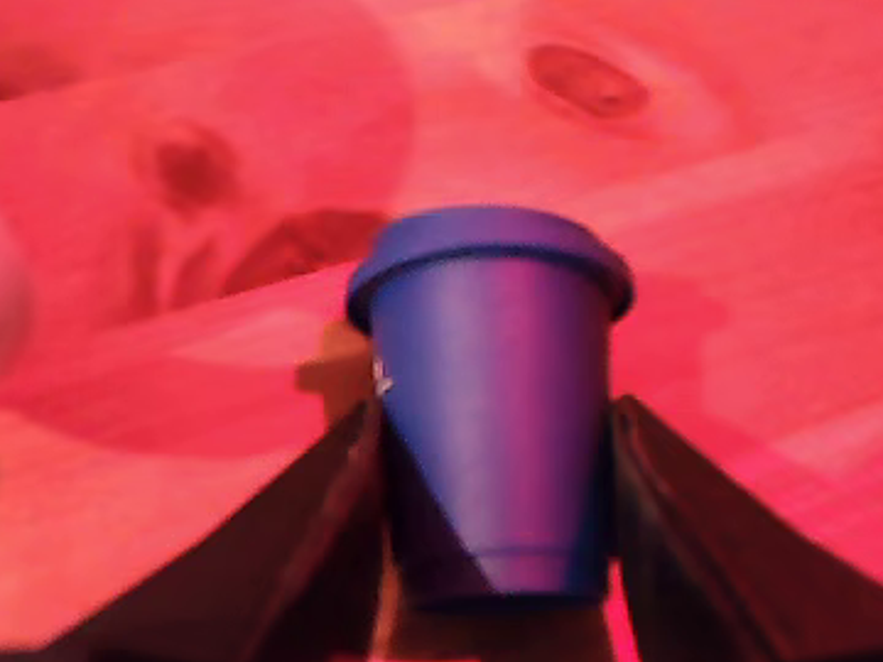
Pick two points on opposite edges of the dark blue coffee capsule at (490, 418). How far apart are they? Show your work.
True size ≈ 4.4 cm
Endpoints: (490, 207), (490, 611)
Size in pixels = 611 - 207 = 404 px
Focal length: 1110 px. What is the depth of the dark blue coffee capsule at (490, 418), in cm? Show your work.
Depth = focal length · true size / size in pixels = 1110 · 4.4 / 404 = 12.1 cm
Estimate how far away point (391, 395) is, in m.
0.129
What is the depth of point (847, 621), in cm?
8.2
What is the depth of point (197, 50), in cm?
18.6
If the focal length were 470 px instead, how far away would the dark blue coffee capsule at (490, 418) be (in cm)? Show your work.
Depth = focal length · true size / size in pixels = 470 · 4.4 / 404 = 5.1 cm
